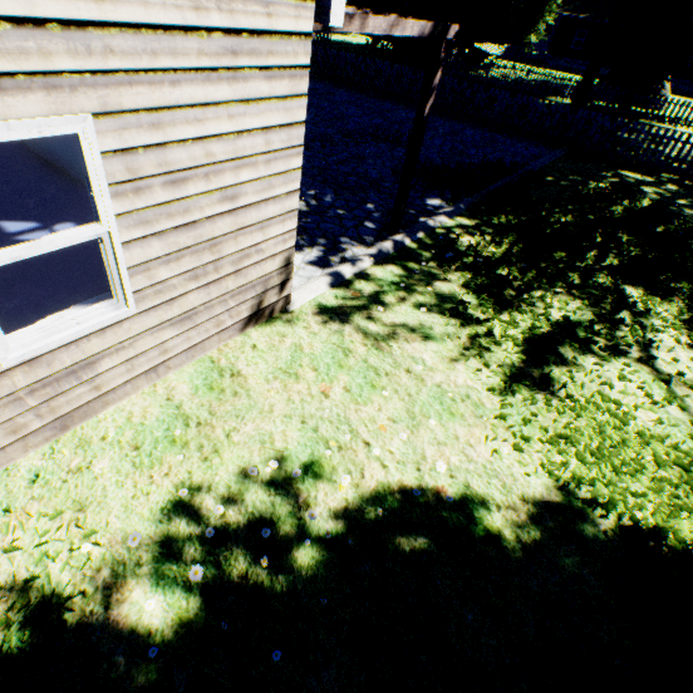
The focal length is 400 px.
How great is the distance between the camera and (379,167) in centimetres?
1053

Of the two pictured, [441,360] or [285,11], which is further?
[441,360]

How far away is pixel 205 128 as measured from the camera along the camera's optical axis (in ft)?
10.3

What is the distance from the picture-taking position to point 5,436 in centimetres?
311

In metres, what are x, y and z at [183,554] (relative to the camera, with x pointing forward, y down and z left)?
(3.03, 1.57, 1.24)

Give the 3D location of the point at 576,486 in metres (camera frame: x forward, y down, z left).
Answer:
(4.05, 1.35, -2.21)

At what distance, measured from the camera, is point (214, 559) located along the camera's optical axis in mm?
3041

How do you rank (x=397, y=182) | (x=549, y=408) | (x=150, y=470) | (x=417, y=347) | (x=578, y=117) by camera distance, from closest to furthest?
(x=150, y=470) → (x=549, y=408) → (x=417, y=347) → (x=397, y=182) → (x=578, y=117)

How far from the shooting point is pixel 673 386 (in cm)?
551

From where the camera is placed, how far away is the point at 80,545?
2896 mm

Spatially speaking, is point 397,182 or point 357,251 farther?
point 397,182

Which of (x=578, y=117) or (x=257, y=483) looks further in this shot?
(x=578, y=117)

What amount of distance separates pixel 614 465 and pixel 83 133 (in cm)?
540

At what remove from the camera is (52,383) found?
320 cm

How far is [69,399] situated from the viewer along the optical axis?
3416 millimetres

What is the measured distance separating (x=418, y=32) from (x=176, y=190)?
161 inches

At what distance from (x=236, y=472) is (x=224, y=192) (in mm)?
2549

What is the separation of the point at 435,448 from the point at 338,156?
9.15 meters

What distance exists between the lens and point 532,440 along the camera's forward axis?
14.4ft

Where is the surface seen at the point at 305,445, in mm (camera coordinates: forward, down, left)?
(3913, 952, 405)

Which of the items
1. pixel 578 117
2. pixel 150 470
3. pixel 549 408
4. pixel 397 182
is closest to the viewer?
pixel 150 470

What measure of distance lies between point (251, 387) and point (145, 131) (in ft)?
8.41

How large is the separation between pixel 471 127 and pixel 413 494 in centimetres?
1622
